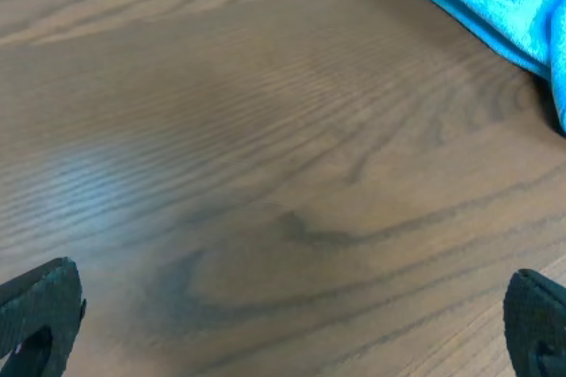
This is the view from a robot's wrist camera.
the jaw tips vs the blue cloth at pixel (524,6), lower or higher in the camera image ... lower
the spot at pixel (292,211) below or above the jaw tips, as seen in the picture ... above
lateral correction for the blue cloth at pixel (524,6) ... right
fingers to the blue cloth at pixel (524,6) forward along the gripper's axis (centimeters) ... 31.2
